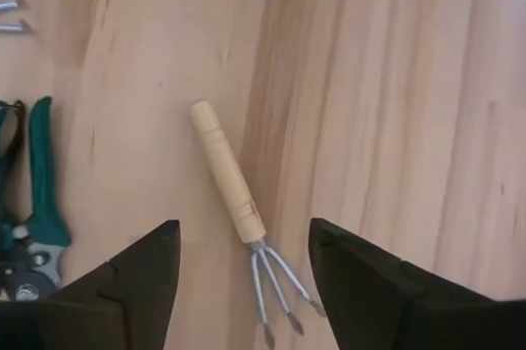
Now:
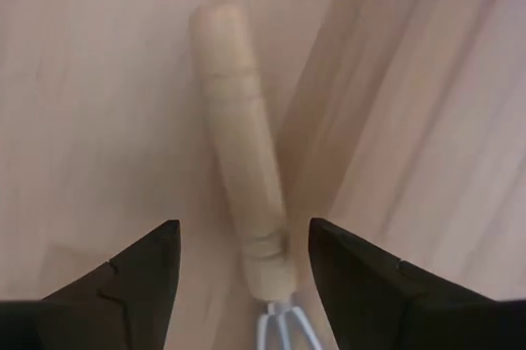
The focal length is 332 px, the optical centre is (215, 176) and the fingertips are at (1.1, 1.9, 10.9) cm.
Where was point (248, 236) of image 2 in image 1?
[233, 207]
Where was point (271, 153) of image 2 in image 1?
[236, 162]
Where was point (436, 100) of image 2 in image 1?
[318, 123]
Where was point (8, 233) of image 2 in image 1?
[108, 232]
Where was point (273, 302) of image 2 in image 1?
[253, 243]
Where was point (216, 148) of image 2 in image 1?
[208, 166]
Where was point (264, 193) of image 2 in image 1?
[236, 183]
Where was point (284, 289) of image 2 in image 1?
[258, 234]
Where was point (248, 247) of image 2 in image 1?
[234, 213]
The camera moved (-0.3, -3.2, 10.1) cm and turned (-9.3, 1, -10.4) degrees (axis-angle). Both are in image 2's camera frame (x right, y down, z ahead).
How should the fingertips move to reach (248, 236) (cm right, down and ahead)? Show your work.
In image 1: (233, 207)
Lens distortion: small
Corrected for the turn = (233, 207) rotated by (9.3, -1, 10.4) degrees = (226, 155)
Shift in y = 155 - 236 = -81 px
Pixels from centre = 155 - 176 = -21 px
Depth = (focal length * move down - pixels from centre * move ahead) / shift = (332 * (-3.2) - (-21) * 10.1) / (-81) = (-1062.4 - (-212.1)) / (-81) = -850.3 / (-81) = 10.5 cm
Right of the camera = (x - centre x) * depth / focal length = (248 - 215) * 10.5 / 332 = 1.0 cm
Down from the camera = (y - centre y) * depth / focal length = (236 - 176) * 10.5 / 332 = 1.9 cm
From the fingertips = (right, down, depth) - fingertips = (1.0, 1.9, 10.5) - (1.1, 1.9, 10.9) = (-0.1, 0.0, -0.4) cm
Is that point where the fingertips would close? yes
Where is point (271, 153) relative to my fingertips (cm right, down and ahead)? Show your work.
In image 1: (236, 162)
Lens distortion: small
Corrected for the turn = (236, 162) rotated by (9.3, -1, 10.4) degrees = (238, 111)
Shift in y = 111 - 153 = -42 px
Pixels from centre = 111 - 176 = -65 px
Depth = (focal length * move down - pixels from centre * move ahead) / shift = (332 * (-3.2) - (-65) * 10.1) / (-42) = (-1062.4 - (-656.5)) / (-42) = -405.9 / (-42) = 9.7 cm
Right of the camera = (x - centre x) * depth / focal length = (271 - 215) * 9.7 / 332 = 1.6 cm
Down from the camera = (y - centre y) * depth / focal length = (153 - 176) * 9.7 / 332 = -0.7 cm
From the fingertips = (right, down, depth) - fingertips = (1.6, -0.7, 9.7) - (1.1, 1.9, 10.9) = (0.5, -2.6, -1.2) cm
Is that point where the fingertips would close? no
